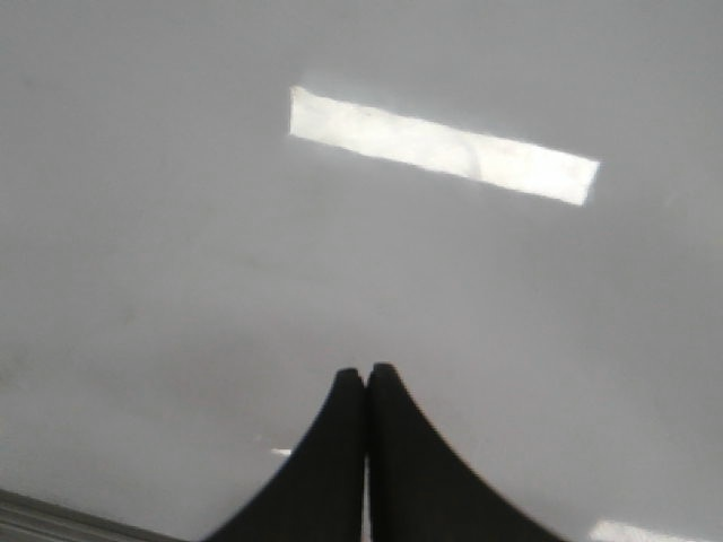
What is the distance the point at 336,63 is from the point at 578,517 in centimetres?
18.4

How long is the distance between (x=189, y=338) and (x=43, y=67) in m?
0.119

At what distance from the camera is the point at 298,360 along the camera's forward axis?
0.189 metres

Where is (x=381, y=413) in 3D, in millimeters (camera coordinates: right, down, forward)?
(3, 26, 93)

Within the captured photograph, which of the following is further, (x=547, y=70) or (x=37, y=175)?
(x=547, y=70)

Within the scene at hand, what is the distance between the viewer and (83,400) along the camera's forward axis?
0.182 metres

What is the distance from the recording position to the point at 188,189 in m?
0.201

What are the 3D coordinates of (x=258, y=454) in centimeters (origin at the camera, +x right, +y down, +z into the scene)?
(-3.5, 6.4, 18.2)

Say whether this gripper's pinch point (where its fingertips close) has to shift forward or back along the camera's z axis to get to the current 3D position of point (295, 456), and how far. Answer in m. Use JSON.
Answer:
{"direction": "back", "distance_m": 0.036}

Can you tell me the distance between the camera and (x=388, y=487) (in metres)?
0.074

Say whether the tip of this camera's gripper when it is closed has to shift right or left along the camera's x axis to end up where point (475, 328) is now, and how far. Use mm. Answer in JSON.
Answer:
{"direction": "right", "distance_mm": 38}

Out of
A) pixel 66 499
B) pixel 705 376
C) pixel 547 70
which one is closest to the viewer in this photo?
pixel 66 499

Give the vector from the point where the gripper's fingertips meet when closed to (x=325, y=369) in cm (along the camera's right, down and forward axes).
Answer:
(-1.4, 0.6, 7.2)

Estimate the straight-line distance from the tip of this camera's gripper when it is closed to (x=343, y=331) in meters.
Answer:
0.075

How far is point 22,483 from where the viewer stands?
0.174 metres

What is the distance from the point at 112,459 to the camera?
0.584 feet

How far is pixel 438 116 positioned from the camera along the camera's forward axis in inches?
8.42

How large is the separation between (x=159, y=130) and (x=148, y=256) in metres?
0.049

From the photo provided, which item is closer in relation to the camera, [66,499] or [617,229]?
[66,499]

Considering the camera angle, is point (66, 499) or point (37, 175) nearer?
point (66, 499)

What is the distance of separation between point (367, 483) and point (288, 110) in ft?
0.493

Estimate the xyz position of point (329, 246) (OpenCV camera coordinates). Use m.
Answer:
(-0.013, -0.005, 0.198)

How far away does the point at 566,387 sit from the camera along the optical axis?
0.191m

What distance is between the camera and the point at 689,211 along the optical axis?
0.209 meters

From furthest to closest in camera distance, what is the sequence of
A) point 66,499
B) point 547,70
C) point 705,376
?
point 547,70, point 705,376, point 66,499

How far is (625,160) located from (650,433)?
9.9 cm

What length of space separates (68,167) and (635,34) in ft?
0.744
